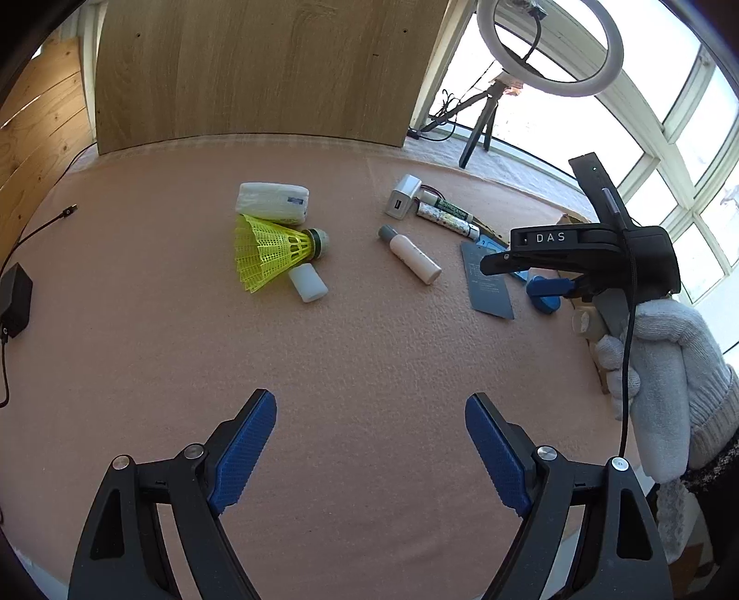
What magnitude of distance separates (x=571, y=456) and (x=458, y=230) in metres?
0.286

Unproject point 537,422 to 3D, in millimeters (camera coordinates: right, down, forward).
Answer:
(155, 101, 220)

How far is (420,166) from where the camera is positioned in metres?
0.396

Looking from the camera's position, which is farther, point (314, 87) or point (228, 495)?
point (314, 87)

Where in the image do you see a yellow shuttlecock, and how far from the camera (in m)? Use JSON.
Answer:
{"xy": [273, 254], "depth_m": 0.193}

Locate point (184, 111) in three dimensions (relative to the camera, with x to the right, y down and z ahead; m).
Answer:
(-0.288, -0.314, 0.280)

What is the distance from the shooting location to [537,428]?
21.7cm

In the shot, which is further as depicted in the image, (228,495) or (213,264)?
(213,264)

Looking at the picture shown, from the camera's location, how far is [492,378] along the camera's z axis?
0.232m

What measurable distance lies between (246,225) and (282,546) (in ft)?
0.765

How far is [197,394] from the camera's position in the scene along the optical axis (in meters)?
0.165

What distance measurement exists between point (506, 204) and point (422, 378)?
363 millimetres

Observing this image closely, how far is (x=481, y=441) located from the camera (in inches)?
3.66

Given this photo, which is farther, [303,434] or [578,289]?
[578,289]

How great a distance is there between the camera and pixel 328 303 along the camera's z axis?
9.03 inches

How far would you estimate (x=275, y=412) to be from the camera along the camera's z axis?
111 mm

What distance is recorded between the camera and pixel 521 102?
485mm

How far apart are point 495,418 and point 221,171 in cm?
37.2
